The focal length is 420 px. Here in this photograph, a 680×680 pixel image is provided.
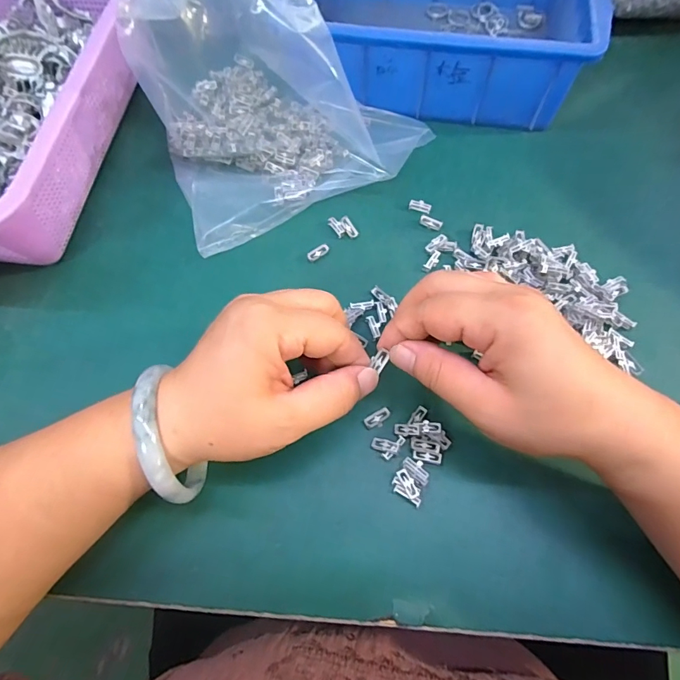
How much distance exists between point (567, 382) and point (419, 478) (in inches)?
4.10

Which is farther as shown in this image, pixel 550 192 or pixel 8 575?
pixel 550 192

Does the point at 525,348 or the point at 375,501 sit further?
the point at 375,501

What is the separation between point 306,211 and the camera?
1.065 ft

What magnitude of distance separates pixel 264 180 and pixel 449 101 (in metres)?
0.165

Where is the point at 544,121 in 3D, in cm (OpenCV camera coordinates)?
(16.7, -17.8, 34.3)

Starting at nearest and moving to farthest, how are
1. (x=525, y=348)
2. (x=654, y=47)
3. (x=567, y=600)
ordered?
1. (x=525, y=348)
2. (x=567, y=600)
3. (x=654, y=47)

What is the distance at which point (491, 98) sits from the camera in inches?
13.13

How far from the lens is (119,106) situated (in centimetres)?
35.3

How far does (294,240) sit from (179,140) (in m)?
0.130

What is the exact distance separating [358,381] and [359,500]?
0.081 meters

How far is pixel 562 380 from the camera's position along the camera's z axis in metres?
0.169

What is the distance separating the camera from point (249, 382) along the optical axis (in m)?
0.182

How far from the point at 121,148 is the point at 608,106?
1.379 ft

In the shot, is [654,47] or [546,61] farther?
[654,47]

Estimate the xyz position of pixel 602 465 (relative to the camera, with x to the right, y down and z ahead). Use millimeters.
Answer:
(112, 54, 181)

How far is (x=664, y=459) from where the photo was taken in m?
0.172

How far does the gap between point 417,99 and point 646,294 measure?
8.92 inches

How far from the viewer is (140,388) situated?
19.1 centimetres

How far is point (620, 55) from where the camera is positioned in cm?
39.3

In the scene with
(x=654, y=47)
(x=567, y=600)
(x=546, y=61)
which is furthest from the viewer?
(x=654, y=47)

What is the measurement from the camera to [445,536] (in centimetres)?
23.4

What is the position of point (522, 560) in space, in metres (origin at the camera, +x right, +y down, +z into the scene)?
(0.099, 0.119, 0.229)
